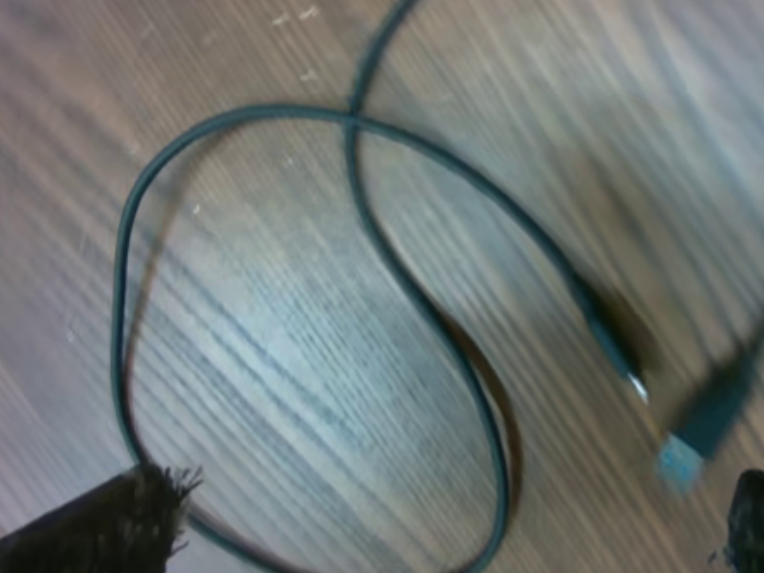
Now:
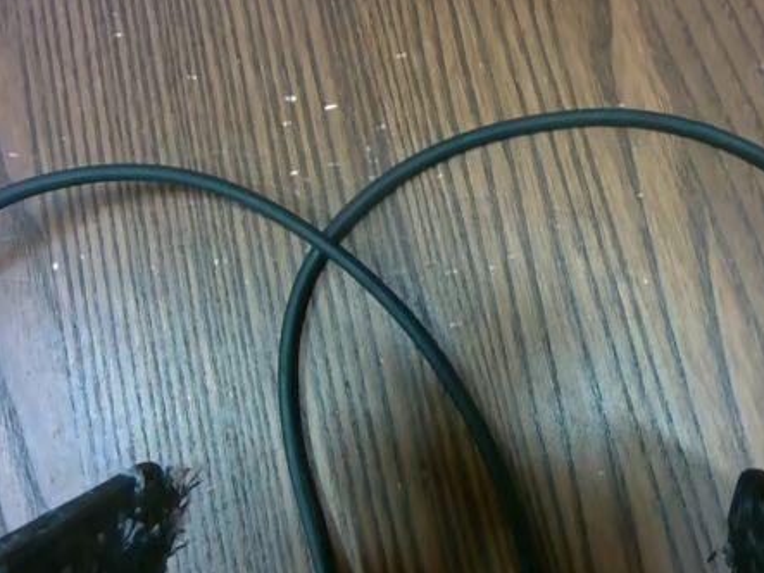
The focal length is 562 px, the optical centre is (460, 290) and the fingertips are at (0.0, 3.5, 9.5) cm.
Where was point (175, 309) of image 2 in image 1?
[280, 206]
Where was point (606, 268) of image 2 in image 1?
[563, 43]
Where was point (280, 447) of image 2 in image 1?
[383, 267]
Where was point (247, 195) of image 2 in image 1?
[283, 109]
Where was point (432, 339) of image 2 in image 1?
[449, 154]
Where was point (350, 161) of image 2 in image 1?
[344, 46]
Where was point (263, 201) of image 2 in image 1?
[295, 108]
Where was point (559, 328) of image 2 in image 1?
[540, 106]
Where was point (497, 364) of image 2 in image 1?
[505, 151]
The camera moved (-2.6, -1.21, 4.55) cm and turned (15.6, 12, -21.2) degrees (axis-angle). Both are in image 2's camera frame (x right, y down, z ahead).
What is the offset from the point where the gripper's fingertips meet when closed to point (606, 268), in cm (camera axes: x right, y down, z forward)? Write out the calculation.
In image 1: (563, 43)
Lens distortion: small
Without the rotation = (563, 43) rotated by (-15.6, -12, 21.2) degrees = (491, 238)
Shift in x = 491 - 606 = -115 px
Pixels from centre = 491 - 460 = 31 px
Depth = (focal length * move right - pixels from centre * move ahead) / shift = (562 * (-2.6) - 31 * 4.55) / (-115) = (-1461.2 - 141.05) / (-115) = -1602.25 / (-115) = 13.9 cm
Right of the camera = (x - centre x) * depth / focal length = (606 - 460) * 13.9 / 562 = 3.6 cm
Down from the camera = (y - centre y) * depth / focal length = (268 - 290) * 13.9 / 562 = -0.5 cm
Offset = (right, down, depth) - fingertips = (3.6, -0.5, 13.9) - (0.0, 3.5, 9.5) = (3.6, -4.0, 4.4) cm
If I closed now, would that point be between the fingertips? no
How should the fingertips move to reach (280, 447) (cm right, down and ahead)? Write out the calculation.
In image 1: (383, 267)
Lens distortion: small
Without the rotation = (383, 267) rotated by (-15.6, -12, 21.2) degrees = (242, 371)
Shift in y = 371 - 447 = -76 px
Pixels from centre = 371 - 290 = 81 px
Depth = (focal length * move down - pixels from centre * move ahead) / shift = (562 * (-1.21) - 81 * 4.55) / (-76) = (-680.02 - 368.55) / (-76) = -1048.57 / (-76) = 13.8 cm
Right of the camera = (x - centre x) * depth / focal length = (280 - 460) * 13.8 / 562 = -4.4 cm
Down from the camera = (y - centre y) * depth / focal length = (447 - 290) * 13.8 / 562 = 3.9 cm
Offset = (right, down, depth) - fingertips = (-4.4, 3.9, 13.8) - (0.0, 3.5, 9.5) = (-4.4, 0.4, 4.3) cm
If I closed now, would that point be between the fingertips? no
